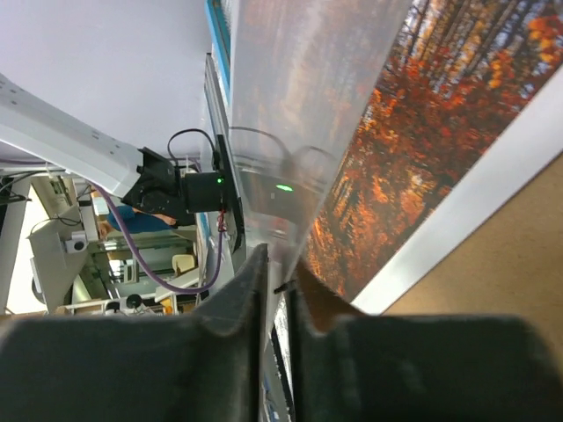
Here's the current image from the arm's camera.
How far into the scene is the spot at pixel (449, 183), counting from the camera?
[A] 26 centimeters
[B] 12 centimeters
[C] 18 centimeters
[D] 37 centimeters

[B]

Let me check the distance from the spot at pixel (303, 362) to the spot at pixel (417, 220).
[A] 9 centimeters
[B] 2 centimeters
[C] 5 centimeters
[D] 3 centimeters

[A]

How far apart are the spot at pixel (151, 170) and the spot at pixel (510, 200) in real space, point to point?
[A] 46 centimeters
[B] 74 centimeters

[A]

